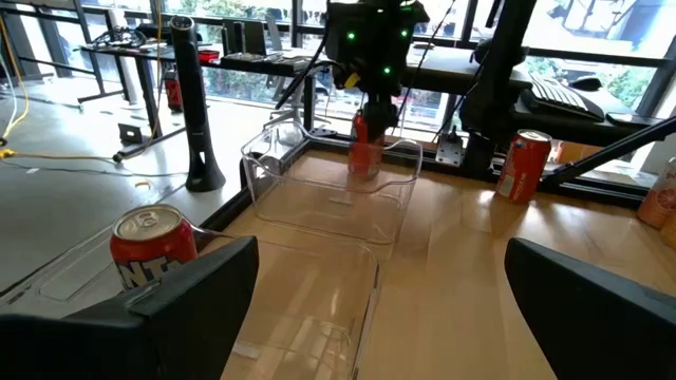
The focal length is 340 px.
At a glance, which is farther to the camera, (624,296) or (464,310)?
(464,310)

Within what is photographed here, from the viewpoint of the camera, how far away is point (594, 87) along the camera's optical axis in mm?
1196

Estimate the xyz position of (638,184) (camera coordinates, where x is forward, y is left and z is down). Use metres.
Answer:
(0.661, -0.581, -0.018)

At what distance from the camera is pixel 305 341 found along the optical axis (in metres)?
0.34

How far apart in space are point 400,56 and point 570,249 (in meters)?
0.38

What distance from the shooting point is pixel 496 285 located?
42.4 centimetres

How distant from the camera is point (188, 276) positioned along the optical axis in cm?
7.6

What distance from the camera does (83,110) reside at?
3303mm

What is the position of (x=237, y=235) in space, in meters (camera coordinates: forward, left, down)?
(0.476, 0.145, 0.059)

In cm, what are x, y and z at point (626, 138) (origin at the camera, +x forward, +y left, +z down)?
(58.0, -48.9, -9.4)

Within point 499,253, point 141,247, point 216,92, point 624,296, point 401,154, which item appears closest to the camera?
point 624,296

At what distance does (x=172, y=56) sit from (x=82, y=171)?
3.341ft

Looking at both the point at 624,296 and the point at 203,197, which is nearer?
the point at 624,296

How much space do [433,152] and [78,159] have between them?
2.70m

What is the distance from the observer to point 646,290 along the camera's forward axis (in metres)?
0.07

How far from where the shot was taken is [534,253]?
9.1 cm

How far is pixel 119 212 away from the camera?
193.4 centimetres

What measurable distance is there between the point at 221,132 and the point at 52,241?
1.43 metres

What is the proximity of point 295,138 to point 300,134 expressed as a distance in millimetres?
30

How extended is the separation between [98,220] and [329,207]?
6.080 feet

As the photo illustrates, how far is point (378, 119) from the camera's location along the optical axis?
0.53 m

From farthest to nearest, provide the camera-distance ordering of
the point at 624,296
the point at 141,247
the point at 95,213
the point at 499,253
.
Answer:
the point at 95,213 → the point at 499,253 → the point at 141,247 → the point at 624,296

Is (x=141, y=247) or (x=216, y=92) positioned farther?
(x=216, y=92)
